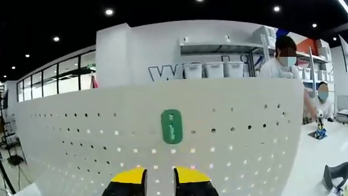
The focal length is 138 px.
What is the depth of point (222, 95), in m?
0.15
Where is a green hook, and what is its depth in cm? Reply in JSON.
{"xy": [171, 126], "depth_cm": 17.0}
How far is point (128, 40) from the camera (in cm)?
252.7
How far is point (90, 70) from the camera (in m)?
3.34
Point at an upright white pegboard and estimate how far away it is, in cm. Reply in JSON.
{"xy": [236, 138], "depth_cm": 15.7}
